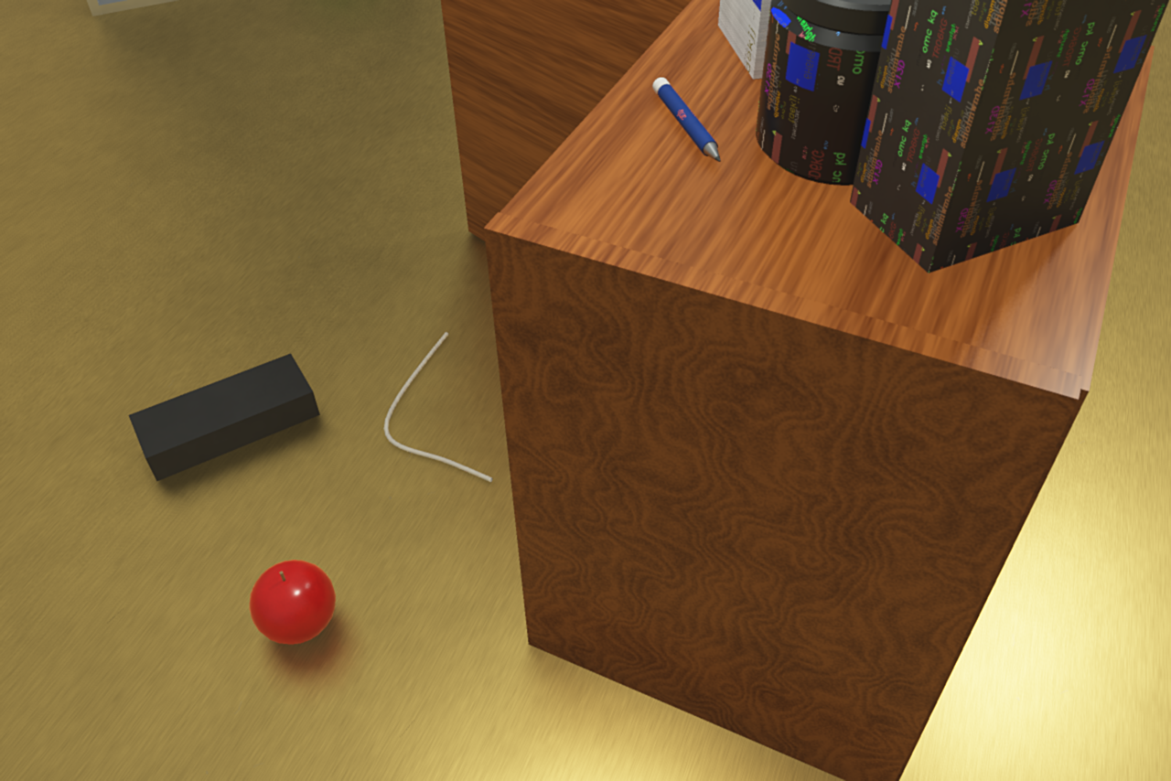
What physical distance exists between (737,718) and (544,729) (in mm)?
142

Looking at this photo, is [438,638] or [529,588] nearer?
[529,588]

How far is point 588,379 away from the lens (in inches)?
21.75

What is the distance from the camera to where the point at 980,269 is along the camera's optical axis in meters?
0.483

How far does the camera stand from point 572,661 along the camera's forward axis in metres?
0.786

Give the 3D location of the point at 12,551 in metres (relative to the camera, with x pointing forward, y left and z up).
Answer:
(0.870, 0.493, -0.139)

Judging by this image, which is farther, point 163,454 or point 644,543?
point 163,454

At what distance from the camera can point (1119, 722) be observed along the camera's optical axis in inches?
29.42

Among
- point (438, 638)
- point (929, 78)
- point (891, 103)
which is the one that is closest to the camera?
point (929, 78)

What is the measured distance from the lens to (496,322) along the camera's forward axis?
55.5cm

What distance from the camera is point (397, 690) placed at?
774 millimetres

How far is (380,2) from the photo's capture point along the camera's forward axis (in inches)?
63.20

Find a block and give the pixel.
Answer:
(223, 416)

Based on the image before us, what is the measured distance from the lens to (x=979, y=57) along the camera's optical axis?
16.03 inches

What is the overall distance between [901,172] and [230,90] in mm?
1187

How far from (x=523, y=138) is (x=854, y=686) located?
24.16 inches

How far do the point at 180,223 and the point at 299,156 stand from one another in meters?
0.181

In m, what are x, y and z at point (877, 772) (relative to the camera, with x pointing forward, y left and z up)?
(0.692, -0.200, -0.261)
